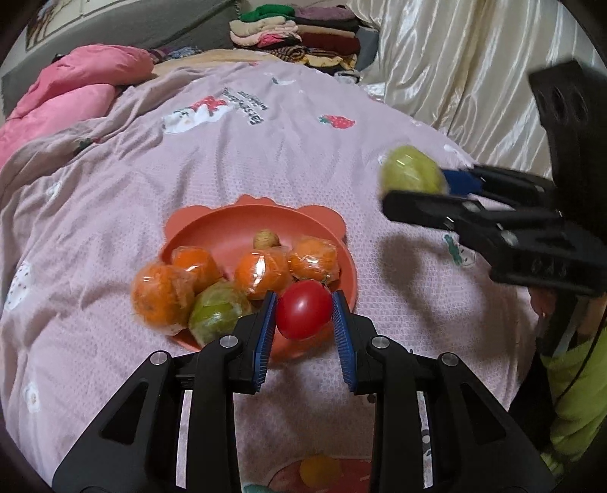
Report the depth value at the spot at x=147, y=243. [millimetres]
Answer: 174 millimetres
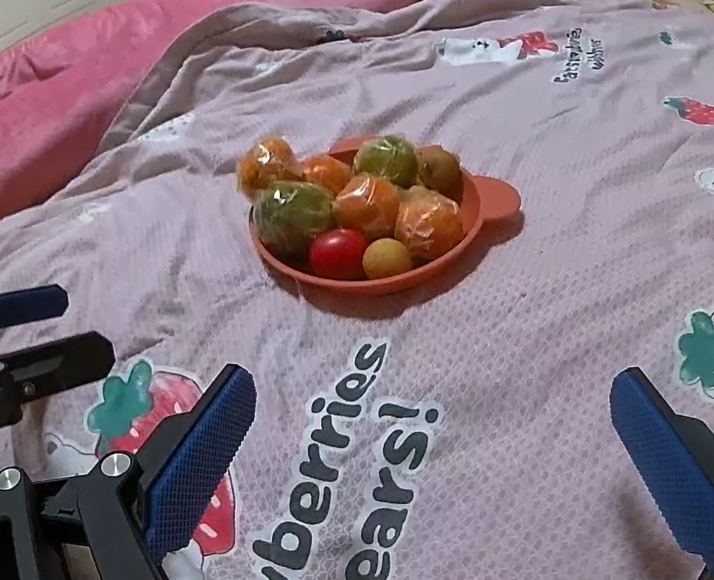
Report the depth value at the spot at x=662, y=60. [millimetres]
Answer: 391 millimetres
